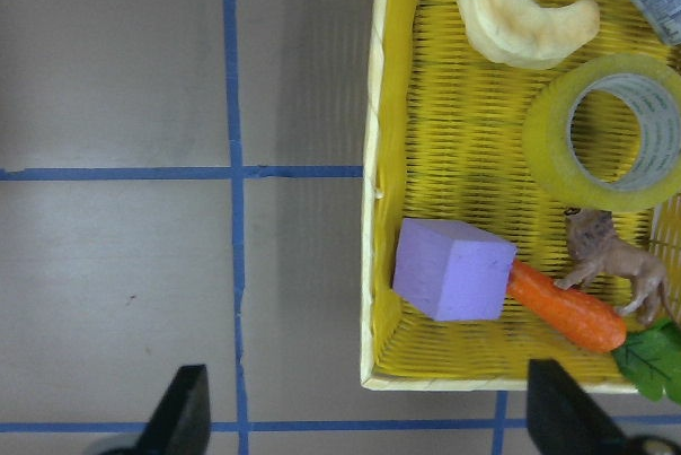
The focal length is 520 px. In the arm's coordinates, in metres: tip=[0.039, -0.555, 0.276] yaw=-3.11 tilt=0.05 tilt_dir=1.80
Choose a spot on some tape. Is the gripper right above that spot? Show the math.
Tape: at (645, 82)
Where the gripper would land: (337, 201)
Offset right in the picture ~ 0.218 m
Offset up in the picture ~ 0.090 m
Picture right, in the arm's axes = (cos(yaw), sin(yaw)) = (cos(-3.11), sin(-3.11)) = (-1.000, -0.032)
Picture up, in the arm's axes = (-sin(yaw), cos(yaw)) = (0.032, -1.000)
Move = offset right * picture right + offset up * picture up = 0.218 * (-1.000, -0.032) + 0.090 * (0.032, -1.000) = (-0.215, -0.097) m
Goal = tip + move = (0.039, -0.555) + (-0.215, -0.097) = (-0.176, -0.652) m
Distance to move = sqrt((-0.215)**2 + (-0.097)**2) = 0.236 m
Lined up (within 0.02 m)? 0.236 >= 0.02, so no
